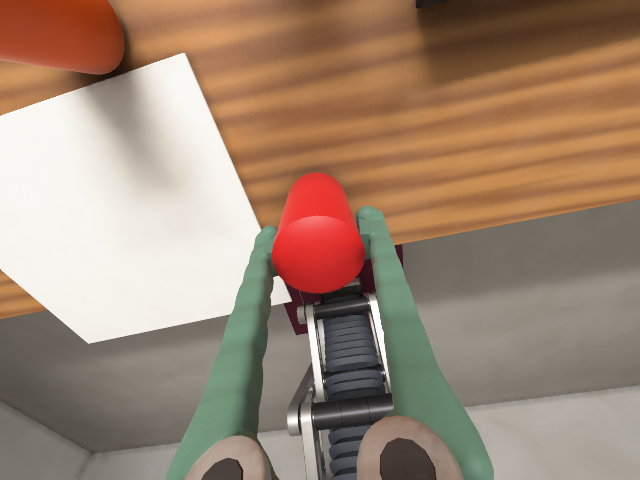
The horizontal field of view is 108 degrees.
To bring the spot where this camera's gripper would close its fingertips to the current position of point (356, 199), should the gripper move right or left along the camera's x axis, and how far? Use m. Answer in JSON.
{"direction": "right", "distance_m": 0.034}

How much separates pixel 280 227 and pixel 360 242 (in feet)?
0.15

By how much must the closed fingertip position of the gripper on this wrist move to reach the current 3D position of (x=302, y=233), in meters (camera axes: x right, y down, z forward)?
(-0.009, 0.002, -0.058)

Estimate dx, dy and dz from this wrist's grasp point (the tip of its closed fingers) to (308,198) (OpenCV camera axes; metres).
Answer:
(-0.007, -0.020, -0.033)

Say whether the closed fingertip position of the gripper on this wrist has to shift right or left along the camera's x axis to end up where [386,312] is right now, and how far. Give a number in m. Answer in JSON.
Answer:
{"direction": "right", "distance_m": 0.023}

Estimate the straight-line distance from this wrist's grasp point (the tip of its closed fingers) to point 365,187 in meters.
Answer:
0.07

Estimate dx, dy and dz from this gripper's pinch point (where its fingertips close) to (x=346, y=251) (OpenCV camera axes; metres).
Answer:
(0.014, 0.012, -0.052)

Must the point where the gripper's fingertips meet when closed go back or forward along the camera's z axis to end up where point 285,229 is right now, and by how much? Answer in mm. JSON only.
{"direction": "back", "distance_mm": 54}

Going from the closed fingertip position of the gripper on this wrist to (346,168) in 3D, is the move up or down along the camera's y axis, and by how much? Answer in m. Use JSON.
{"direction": "up", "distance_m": 0.056}

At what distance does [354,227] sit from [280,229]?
0.04 meters

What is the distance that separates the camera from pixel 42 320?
1311 mm

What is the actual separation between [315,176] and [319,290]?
0.307 ft

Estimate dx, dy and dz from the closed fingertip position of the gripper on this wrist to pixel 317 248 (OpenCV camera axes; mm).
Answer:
(-1, 10, -53)

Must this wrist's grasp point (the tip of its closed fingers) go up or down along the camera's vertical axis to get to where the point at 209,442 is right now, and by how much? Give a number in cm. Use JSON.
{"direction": "down", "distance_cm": 5.2}

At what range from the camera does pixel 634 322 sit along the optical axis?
4.679 feet

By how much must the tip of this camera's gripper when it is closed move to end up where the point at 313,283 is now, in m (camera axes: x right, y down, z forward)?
(-0.004, 0.030, -0.042)

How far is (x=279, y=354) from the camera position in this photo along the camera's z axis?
1509mm

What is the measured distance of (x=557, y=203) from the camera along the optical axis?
0.22 meters

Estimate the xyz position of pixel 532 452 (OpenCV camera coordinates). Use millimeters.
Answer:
(1474, 1474, 1604)

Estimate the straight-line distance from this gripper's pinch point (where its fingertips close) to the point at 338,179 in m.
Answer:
0.06
